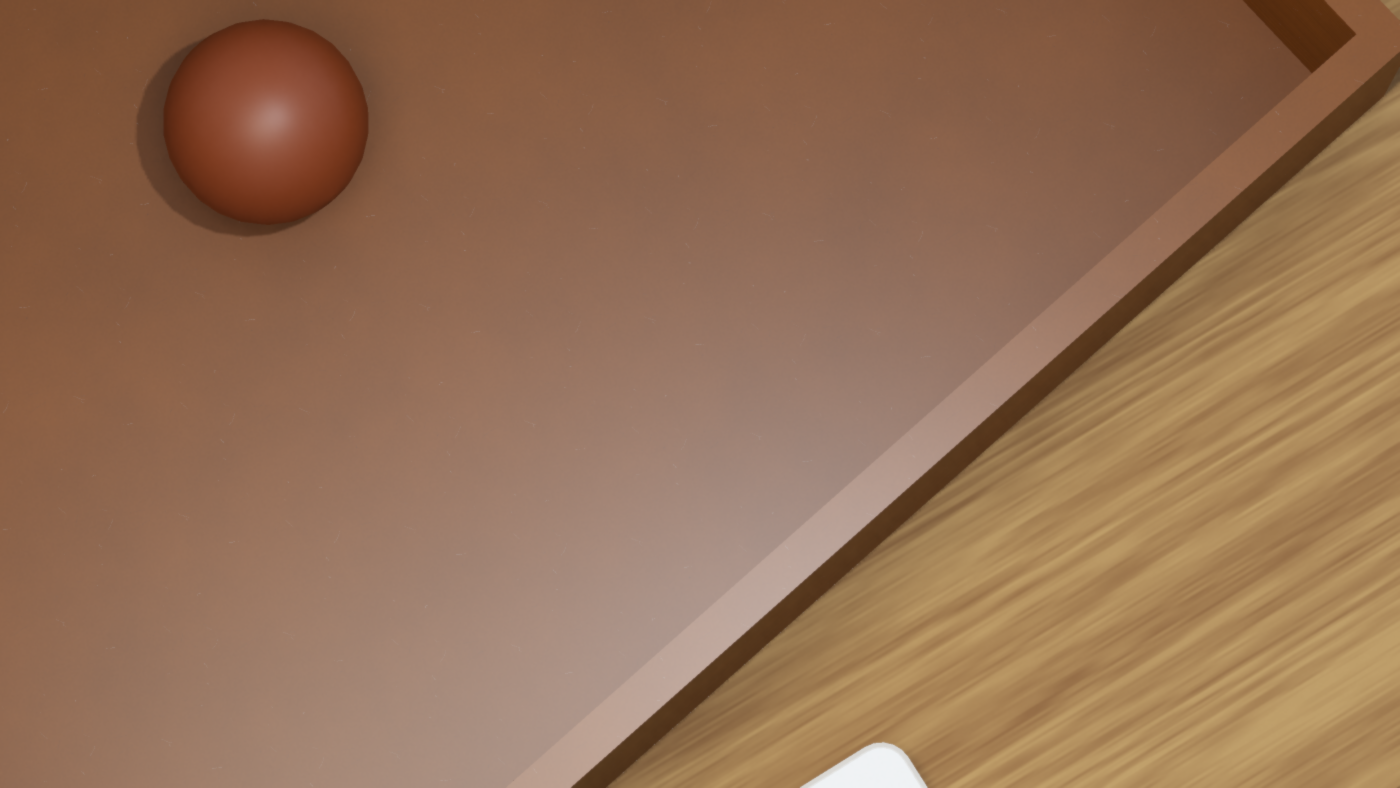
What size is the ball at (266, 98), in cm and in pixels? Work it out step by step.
Physical size ~ 6.6 cm
Endpoints: (266, 19), (266, 224)
Size in the image = 224 - 19 = 205 px
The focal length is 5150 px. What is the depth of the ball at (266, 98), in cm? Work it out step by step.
Distance from the camera = focal length * physical size / size in the image = 5150 * 6.6 / 205 = 165.8 cm
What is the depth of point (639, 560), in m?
1.682
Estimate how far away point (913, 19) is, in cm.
171.8
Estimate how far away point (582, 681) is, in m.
1.674
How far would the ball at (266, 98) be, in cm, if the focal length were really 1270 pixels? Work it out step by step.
Distance from the camera = focal length * physical size / size in the image = 1270 * 6.6 / 205 = 40.9 cm
